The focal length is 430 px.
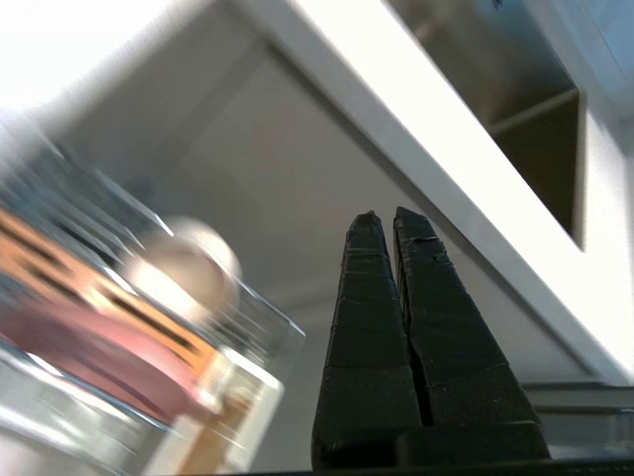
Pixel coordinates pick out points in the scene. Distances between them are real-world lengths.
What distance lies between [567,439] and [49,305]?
0.71 meters

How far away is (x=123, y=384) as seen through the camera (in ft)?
1.54

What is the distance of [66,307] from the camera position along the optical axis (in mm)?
450

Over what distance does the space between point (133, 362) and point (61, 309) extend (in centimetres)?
8.7

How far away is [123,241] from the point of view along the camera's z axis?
501 millimetres

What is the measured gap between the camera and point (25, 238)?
0.45 m

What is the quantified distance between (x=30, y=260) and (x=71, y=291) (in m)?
0.05

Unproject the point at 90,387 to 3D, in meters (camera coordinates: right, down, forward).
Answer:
(-0.242, 0.160, 0.480)

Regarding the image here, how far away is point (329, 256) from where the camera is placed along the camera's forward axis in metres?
0.60

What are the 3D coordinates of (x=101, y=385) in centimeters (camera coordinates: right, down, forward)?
(-22.9, 15.7, 47.6)

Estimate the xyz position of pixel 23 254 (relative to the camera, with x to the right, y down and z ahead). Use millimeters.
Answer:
(-288, 17, 448)

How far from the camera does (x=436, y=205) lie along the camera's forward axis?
418mm

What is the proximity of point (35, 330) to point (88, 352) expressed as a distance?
0.05 meters

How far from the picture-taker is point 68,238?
0.47 metres

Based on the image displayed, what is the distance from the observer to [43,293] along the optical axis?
1.473 ft

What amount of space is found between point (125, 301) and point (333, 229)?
25.2 centimetres

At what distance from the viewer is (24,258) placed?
1.472 feet
